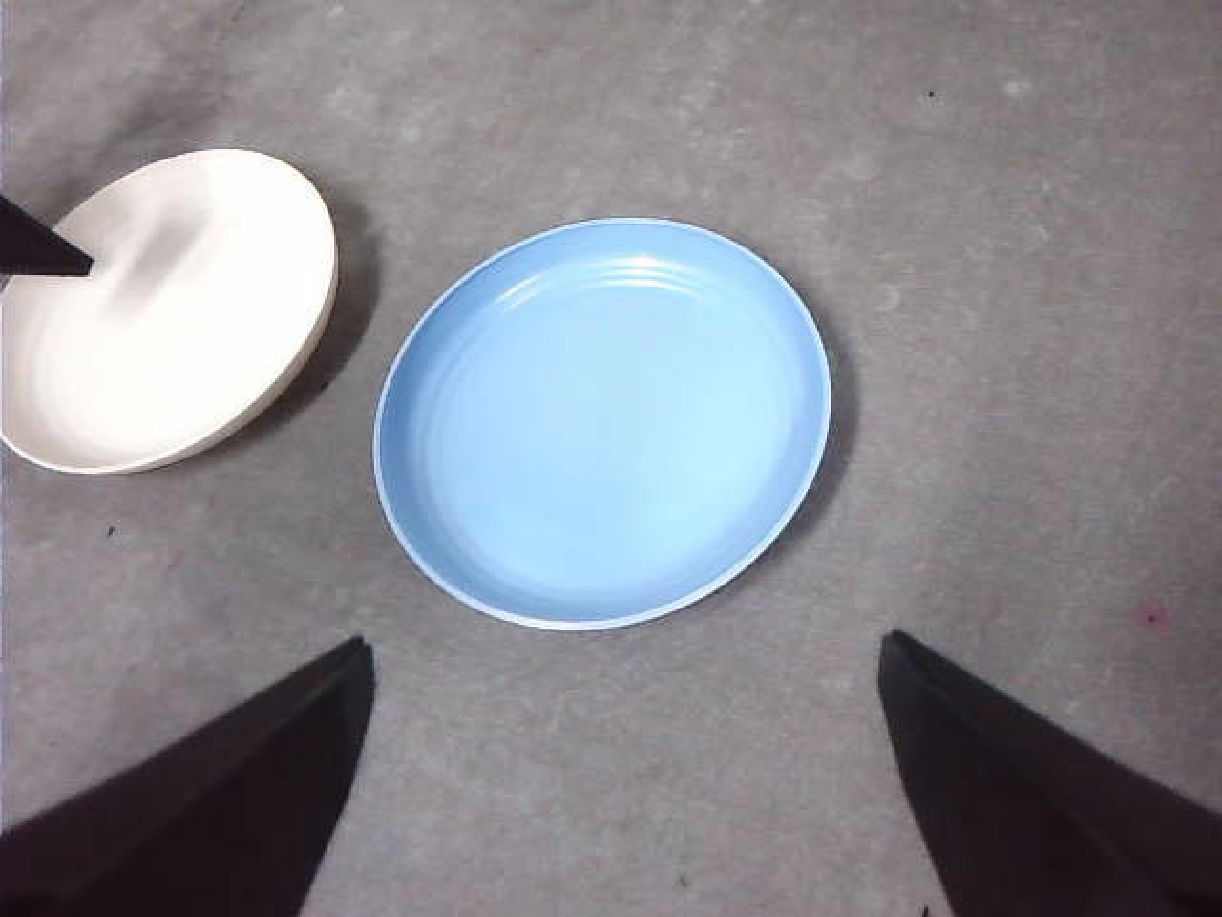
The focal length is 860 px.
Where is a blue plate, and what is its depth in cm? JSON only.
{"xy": [602, 423], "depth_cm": 38.8}
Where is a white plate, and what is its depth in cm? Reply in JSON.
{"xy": [174, 316], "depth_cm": 45.3}
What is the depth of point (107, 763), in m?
0.367
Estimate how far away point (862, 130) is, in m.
0.441
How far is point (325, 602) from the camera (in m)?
0.382
